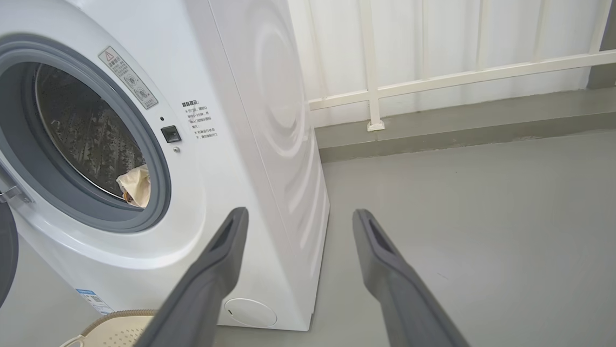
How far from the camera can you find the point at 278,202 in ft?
1.387

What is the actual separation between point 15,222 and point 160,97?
44.9cm

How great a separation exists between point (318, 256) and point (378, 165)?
0.528 meters

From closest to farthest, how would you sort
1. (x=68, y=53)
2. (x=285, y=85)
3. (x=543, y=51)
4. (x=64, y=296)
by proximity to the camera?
(x=68, y=53)
(x=285, y=85)
(x=64, y=296)
(x=543, y=51)

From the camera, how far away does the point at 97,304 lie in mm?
630

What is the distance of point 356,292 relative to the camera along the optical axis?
0.585 meters

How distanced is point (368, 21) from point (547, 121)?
0.709m

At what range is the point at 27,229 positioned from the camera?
19.55 inches

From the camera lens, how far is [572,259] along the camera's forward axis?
53.5 cm

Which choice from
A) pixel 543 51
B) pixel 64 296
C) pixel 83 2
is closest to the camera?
pixel 83 2

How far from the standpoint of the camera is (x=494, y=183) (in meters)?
0.806

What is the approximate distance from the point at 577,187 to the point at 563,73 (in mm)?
577

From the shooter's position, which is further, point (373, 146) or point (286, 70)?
point (373, 146)

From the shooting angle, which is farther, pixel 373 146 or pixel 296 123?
pixel 373 146

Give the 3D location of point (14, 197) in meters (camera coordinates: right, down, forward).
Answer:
(-0.553, 0.046, 0.452)

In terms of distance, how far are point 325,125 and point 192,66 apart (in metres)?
0.956

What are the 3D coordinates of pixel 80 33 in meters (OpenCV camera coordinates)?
(-0.266, -0.164, 0.286)

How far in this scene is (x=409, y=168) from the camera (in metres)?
0.975

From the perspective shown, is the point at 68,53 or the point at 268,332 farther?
the point at 268,332

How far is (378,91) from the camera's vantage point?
103.6 cm

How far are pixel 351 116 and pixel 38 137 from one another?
1005mm

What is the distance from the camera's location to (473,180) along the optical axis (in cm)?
83.7

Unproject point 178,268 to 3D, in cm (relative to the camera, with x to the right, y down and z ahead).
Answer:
(-23.3, 17.2, 46.4)
